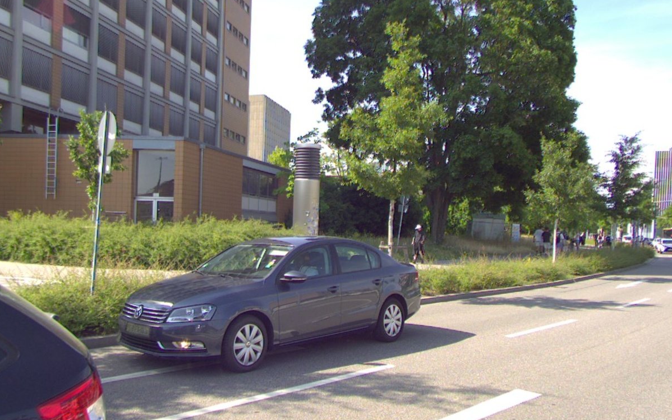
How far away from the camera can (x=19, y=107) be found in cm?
2943

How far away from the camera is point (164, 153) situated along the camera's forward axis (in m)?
26.4

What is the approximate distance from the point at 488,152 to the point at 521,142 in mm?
1672

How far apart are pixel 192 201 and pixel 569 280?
1553cm

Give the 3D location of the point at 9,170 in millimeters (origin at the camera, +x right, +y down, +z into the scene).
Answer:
(-15718, -1887, 25146)

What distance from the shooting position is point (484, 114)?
1279 inches

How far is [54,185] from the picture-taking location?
2464 centimetres

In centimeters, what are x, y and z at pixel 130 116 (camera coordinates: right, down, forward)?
(-1545, -682, 4054)

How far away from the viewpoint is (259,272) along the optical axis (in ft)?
21.4

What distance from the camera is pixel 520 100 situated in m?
31.7

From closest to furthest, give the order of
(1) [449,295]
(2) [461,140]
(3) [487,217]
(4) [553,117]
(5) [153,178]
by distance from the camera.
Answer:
(1) [449,295] < (5) [153,178] < (2) [461,140] < (4) [553,117] < (3) [487,217]

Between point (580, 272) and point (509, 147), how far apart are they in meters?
9.16

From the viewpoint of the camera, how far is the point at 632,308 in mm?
12942

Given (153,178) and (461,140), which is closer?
(153,178)

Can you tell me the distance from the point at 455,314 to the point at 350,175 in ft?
12.9

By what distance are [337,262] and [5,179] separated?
24.0m

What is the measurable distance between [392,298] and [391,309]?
0.53 ft

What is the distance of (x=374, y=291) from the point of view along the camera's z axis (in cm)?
764

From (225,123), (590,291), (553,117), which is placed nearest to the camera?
(590,291)

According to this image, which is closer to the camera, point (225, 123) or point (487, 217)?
point (487, 217)

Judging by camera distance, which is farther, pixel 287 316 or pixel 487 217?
pixel 487 217

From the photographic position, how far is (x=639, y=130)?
3189 centimetres

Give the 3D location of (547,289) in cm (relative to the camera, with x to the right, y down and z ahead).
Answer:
(602, 224, 1702)
